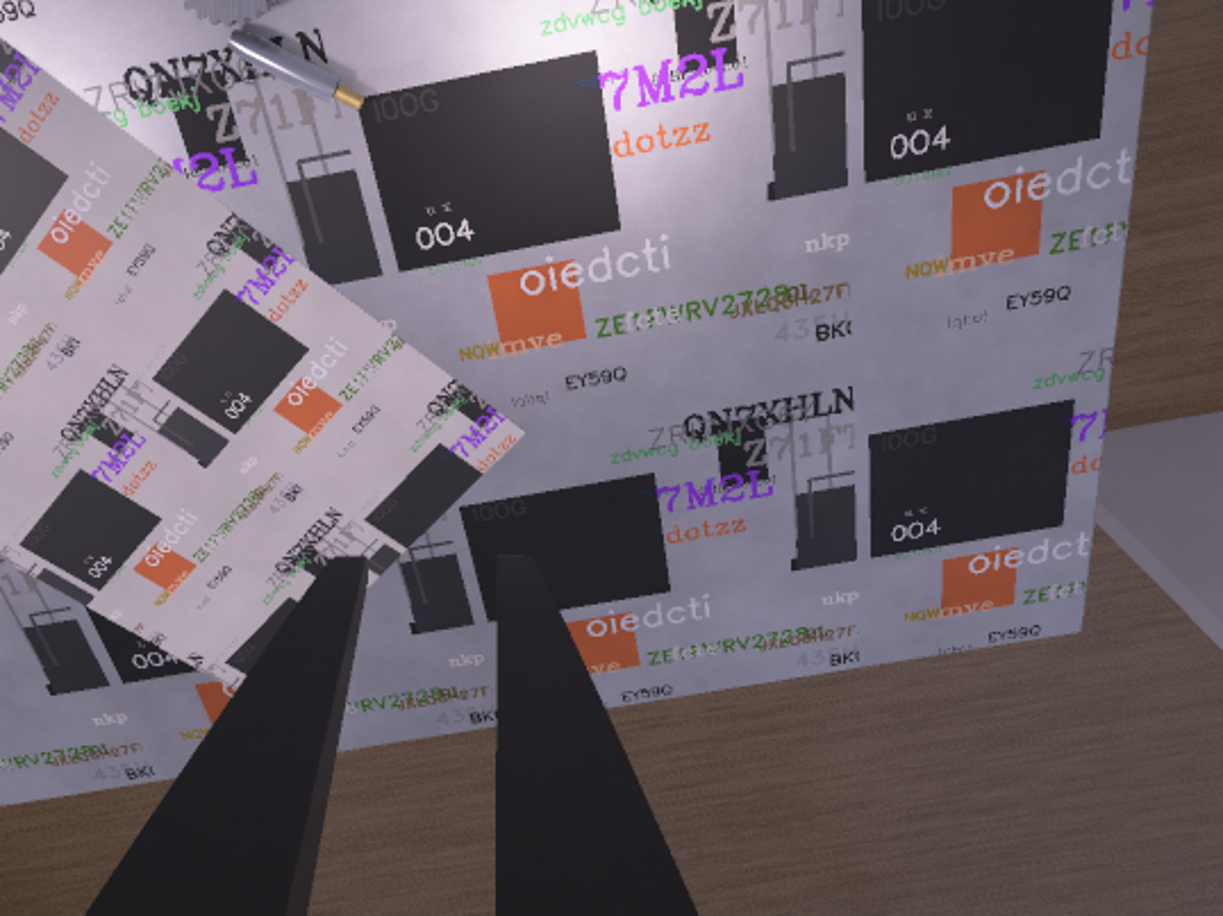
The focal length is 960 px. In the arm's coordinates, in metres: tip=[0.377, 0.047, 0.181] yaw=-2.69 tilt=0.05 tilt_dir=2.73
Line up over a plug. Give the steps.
Plug: pixel (292, 69)
Going straight down, the gripper lands at: (452, 137)
Error right in the image ≈ -0.057 m
Error up in the image ≈ 0.027 m
Image right, in the arm's axes = (cos(yaw), sin(yaw)) = (cos(-2.69), sin(-2.69)) = (-0.900, -0.436)
Image up, in the arm's axes = (-sin(yaw), cos(yaw)) = (0.436, -0.900)
Move = error right × image right + error up × image up = -0.057 × (-0.900, -0.436) + 0.027 × (0.436, -0.900) = (0.063, 0.001) m
Goal = tip + move = (0.377, 0.047) + (0.063, 0.001) = (0.440, 0.048) m
Distance to move = √(0.063² + 0.001²) = 0.063 m
Lined up already (within 0.02 m)? 0.063 ≥ 0.02, so no
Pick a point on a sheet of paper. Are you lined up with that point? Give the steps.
Sheet of paper: pixel (85, 346)
Going straight down, the gripper lands at: (452, 137)
Error right in the image ≈ -0.158 m
Error up in the image ≈ -0.085 m
Image right, in the arm's axes = (cos(yaw), sin(yaw)) = (cos(-2.69), sin(-2.69)) = (-0.900, -0.436)
Image up, in the arm's axes = (-sin(yaw), cos(yaw)) = (0.436, -0.900)
Move = error right × image right + error up × image up = -0.158 × (-0.900, -0.436) + (-0.085) × (0.436, -0.900) = (0.105, 0.145) m
Goal = tip + move = (0.377, 0.047) + (0.105, 0.145) = (0.482, 0.192) m
Distance to move = √(0.105² + 0.145²) = 0.179 m
Lined up (within 0.02 m)? 0.179 ≥ 0.02, so no
